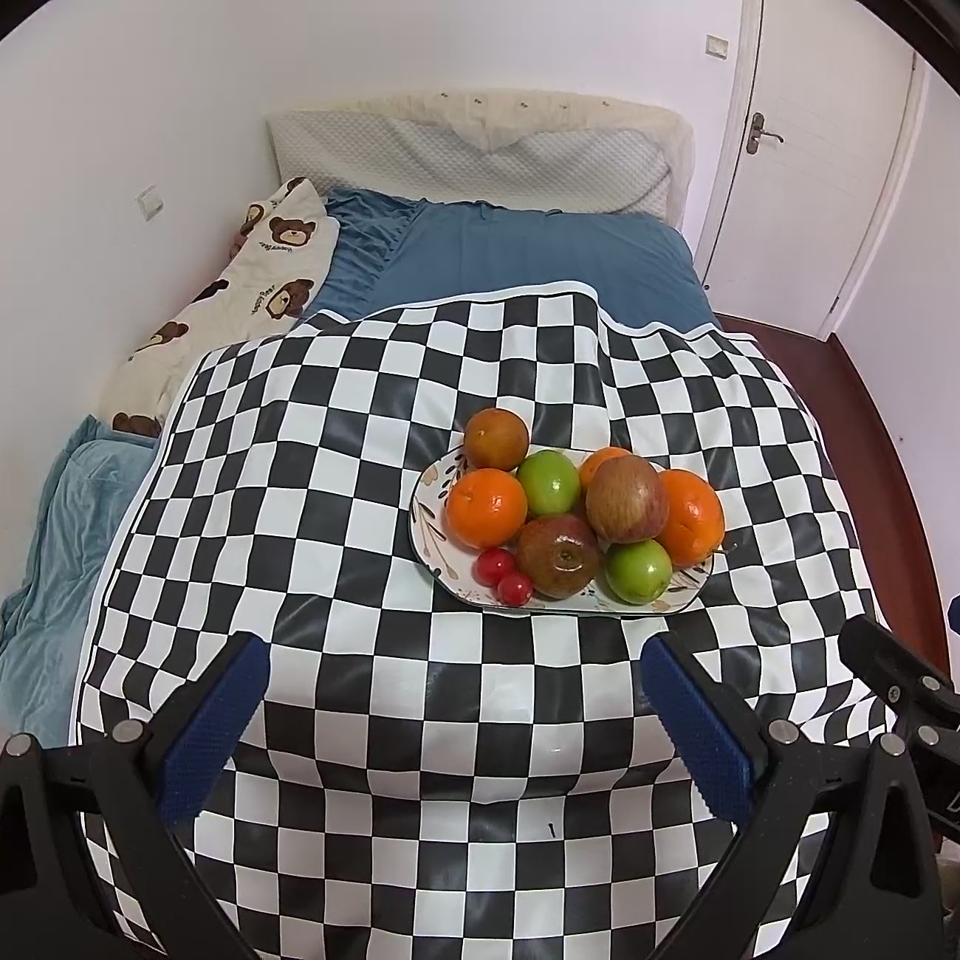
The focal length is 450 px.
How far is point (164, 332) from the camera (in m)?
0.973
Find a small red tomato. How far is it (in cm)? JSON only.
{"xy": [495, 561], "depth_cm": 35.3}
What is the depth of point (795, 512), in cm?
37.4
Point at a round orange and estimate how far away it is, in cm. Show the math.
Location: (487, 501)
Edges: (444, 508), (526, 508)
Apparent span = 526 - 444 = 82 px
True span ≈ 6.6 cm
Distance = focal length * true span / apparent span = 450 * 6.6 / 82 = 36.2 cm
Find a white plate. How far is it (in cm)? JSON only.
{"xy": [450, 561], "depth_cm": 37.6}
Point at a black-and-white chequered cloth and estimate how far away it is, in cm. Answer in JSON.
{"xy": [447, 777], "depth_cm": 29.1}
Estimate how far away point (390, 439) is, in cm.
41.5
